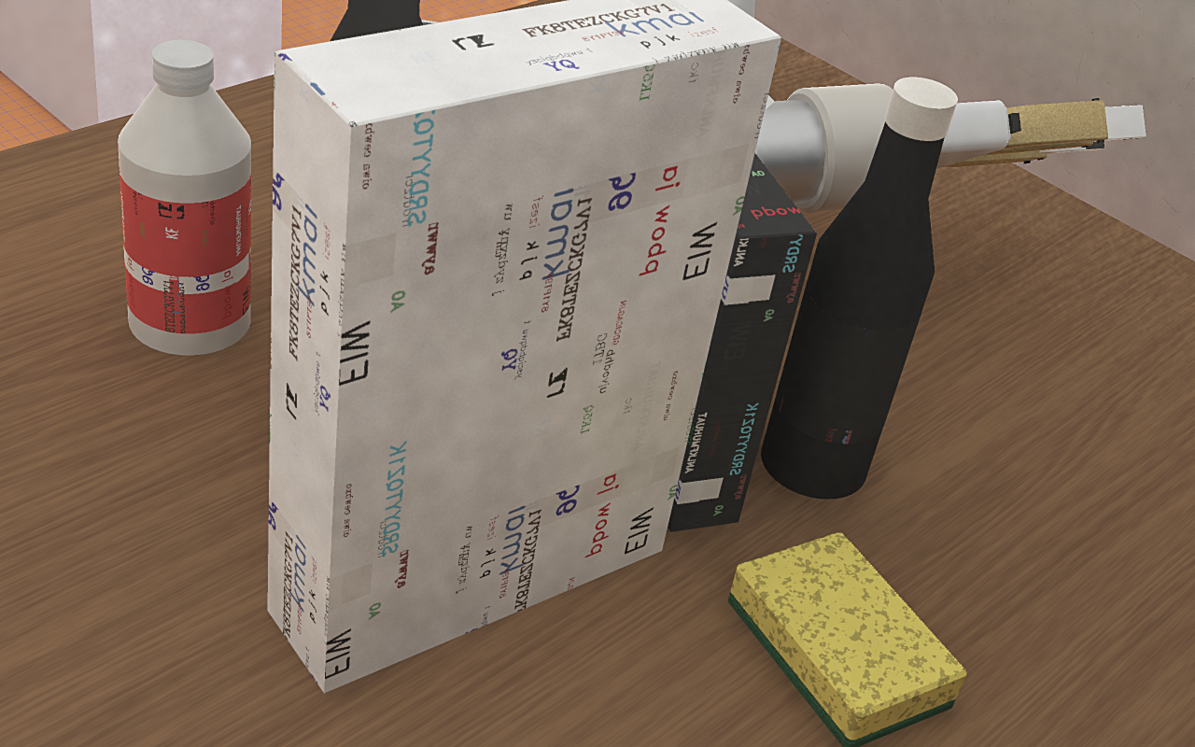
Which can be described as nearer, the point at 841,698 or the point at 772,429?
the point at 841,698

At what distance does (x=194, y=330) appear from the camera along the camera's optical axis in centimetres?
84.2

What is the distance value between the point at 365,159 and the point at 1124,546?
512mm

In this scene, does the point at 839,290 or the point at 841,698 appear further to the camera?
the point at 839,290

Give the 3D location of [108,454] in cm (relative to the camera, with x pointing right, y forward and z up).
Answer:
(-24.9, 78.2, -4.1)

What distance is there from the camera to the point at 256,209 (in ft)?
3.196

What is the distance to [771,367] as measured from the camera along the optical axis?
741 millimetres

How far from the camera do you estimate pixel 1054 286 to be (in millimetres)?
1037

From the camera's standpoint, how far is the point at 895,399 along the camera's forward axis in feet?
2.993

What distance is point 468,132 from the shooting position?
0.538 meters

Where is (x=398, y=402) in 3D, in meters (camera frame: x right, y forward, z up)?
(-0.078, 0.599, -0.011)

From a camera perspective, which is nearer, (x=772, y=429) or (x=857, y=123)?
(x=772, y=429)

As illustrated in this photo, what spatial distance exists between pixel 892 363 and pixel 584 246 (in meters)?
0.235

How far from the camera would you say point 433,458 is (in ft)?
2.072

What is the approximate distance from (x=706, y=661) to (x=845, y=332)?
17.7 centimetres

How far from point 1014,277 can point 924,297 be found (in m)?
0.298

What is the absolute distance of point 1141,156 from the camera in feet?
3.844

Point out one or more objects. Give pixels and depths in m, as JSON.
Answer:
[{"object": "sponge", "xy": [846, 639], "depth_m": 0.717}]
